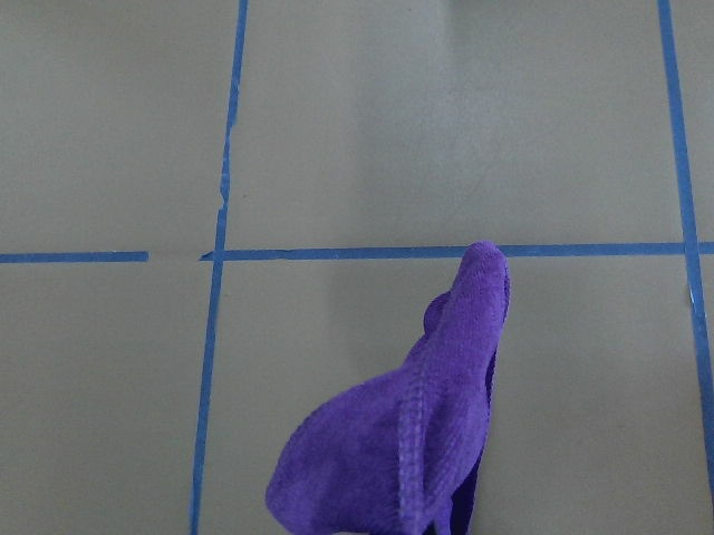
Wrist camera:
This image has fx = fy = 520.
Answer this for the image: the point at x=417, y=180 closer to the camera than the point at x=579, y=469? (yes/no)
no
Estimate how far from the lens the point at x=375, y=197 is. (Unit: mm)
around 464 mm
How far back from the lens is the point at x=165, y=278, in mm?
around 482 mm
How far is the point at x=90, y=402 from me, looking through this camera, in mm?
around 469 mm
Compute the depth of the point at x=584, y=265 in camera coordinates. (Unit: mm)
around 421 mm
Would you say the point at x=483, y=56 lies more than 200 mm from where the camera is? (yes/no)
yes
